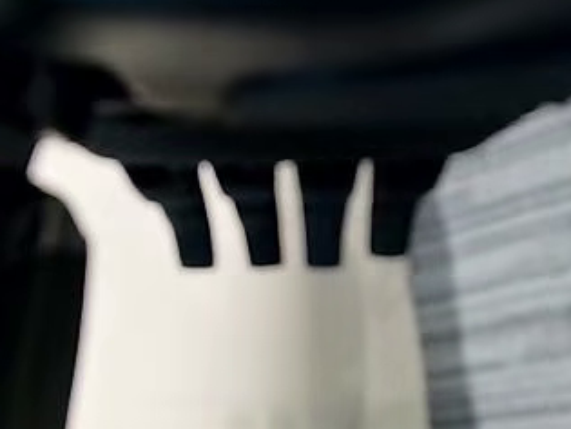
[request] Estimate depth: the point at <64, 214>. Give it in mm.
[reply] 73 mm
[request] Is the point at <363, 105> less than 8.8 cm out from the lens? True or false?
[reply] True
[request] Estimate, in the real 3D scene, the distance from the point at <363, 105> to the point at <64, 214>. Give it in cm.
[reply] 4.1 cm
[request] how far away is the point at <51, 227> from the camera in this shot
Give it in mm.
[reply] 72 mm
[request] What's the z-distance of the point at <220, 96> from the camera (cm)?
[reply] 6.6 cm
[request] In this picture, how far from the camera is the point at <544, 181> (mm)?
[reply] 673 mm
